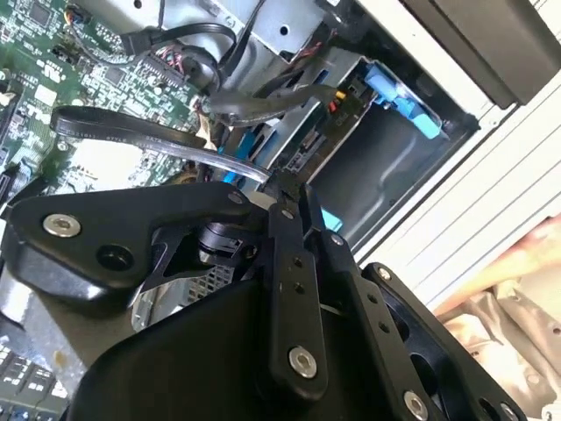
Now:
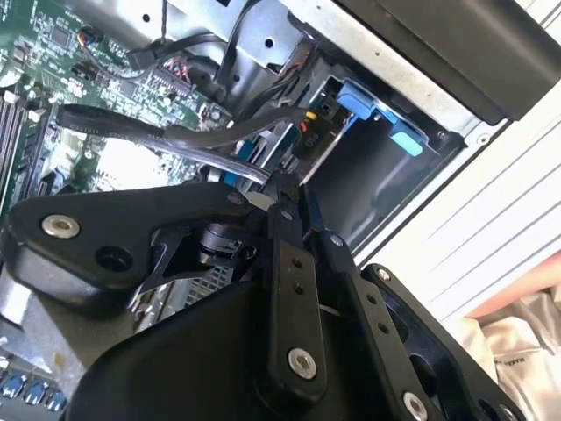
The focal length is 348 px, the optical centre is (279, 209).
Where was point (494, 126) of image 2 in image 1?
[505, 110]
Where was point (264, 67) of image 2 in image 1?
[276, 54]
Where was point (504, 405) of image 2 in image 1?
on the gripper
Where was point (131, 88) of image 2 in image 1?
[117, 75]
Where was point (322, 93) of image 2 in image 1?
[351, 74]
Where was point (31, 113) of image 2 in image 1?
[0, 96]
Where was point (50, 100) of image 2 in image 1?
[21, 84]
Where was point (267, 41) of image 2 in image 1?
[282, 29]
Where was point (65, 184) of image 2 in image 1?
[32, 179]
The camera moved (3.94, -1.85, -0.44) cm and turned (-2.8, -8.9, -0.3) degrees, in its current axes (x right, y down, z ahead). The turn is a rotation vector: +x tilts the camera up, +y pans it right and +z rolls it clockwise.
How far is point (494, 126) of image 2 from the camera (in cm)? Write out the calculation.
Same point in image 1: (505, 110)
Lens distortion: small
Without the rotation = (505, 110) rotated by (2.8, 8.9, 0.3) degrees = (597, 79)
Disparity in x = 597 − 494 = 103 px
Pixels from centre = 597 − 279 = 318 px
Depth = (focal length × move right − pixels from centre × move ahead) ÷ disparity = (348 × 3.94 − 318 × (-0.44)) ÷ 103 = (1371.12 − (-139.92)) ÷ 103 = 1511.04 ÷ 103 = 14.7 cm
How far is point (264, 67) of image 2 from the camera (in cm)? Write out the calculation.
Same point in image 1: (276, 54)
Lens distortion: small
Without the rotation = (276, 54) rotated by (2.8, 8.9, 0.3) degrees = (332, 31)
Disparity in x = 332 − 264 = 68 px
Pixels from centre = 332 − 279 = 53 px
Depth = (focal length × move right − pixels from centre × move ahead) ÷ disparity = (348 × 3.94 − 53 × (-0.44)) ÷ 68 = (1371.12 − (-23.32)) ÷ 68 = 1394.44 ÷ 68 = 20.5 cm
